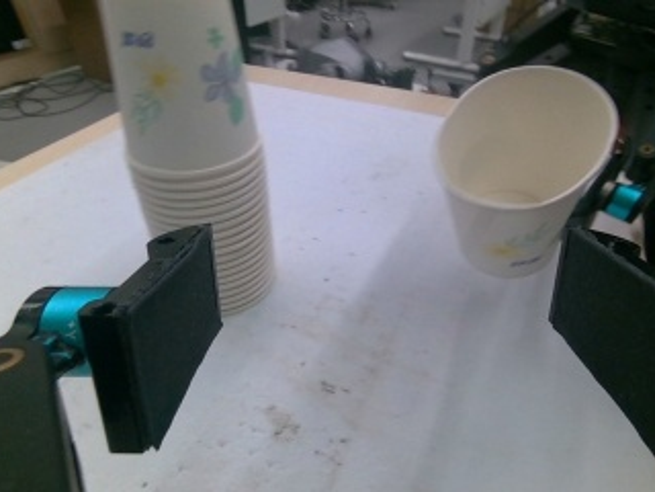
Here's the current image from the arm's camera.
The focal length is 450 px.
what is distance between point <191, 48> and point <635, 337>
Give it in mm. 191 mm.
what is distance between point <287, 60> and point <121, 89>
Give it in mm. 2489 mm.
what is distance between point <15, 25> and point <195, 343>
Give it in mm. 2878 mm.
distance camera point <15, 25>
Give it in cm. 226.3 cm.
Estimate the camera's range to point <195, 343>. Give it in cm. 9.2 cm.
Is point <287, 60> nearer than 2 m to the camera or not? No.
